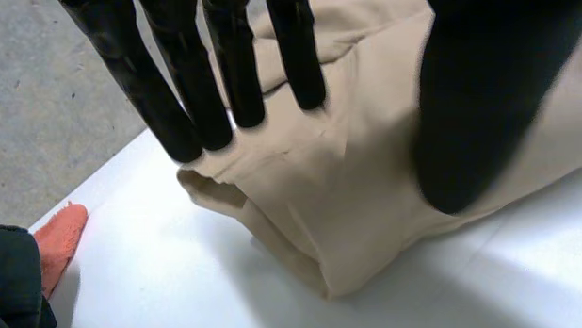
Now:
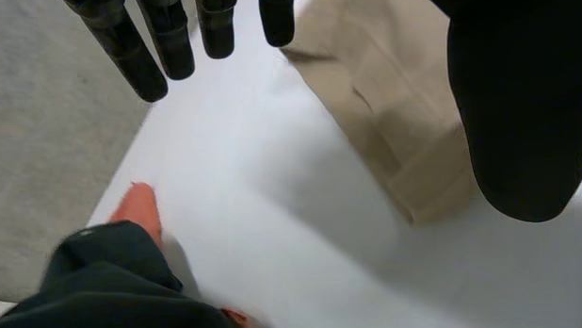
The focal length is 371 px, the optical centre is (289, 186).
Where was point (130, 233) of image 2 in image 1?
[12, 240]
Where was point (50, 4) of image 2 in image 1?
[68, 19]
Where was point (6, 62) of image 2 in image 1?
[2, 55]
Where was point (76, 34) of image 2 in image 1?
[83, 52]
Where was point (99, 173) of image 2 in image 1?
[52, 189]
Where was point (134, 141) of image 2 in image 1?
[100, 168]
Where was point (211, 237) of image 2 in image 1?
[112, 277]
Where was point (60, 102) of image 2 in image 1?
[41, 107]
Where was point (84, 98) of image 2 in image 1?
[66, 111]
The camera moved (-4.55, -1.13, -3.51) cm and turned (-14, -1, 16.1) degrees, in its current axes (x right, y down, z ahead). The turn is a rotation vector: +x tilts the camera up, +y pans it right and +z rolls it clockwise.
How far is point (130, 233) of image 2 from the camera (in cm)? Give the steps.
Same point in image 1: (12, 240)
Lens distortion: small
With the camera's turn undone = (12, 240) rotated by (14, 1, -16.1) degrees = (42, 221)
Disparity in x = 42 − 130 = -88 px
Pixels from centre = 42 − 289 = -247 px
Depth = (focal length × move right − pixels from centre × move ahead) / disparity = (371 × (-4.55) − (-247) × (-3.51)) / (-88) = (-1688.05 − 866.97) / (-88) = -2555.02 / (-88) = 29.0 cm
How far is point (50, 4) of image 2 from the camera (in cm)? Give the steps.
Same point in image 1: (68, 19)
Lens distortion: small
With the camera's turn undone = (68, 19) rotated by (14, 1, -16.1) degrees = (-7, -21)
Disparity in x = -7 − 50 = -57 px
Pixels from centre = -7 − 289 = -296 px
Depth = (focal length × move right − pixels from centre × move ahead) / disparity = (371 × (-4.55) − (-296) × (-3.51)) / (-57) = (-1688.05 − 1038.96) / (-57) = -2727.01 / (-57) = 47.8 cm
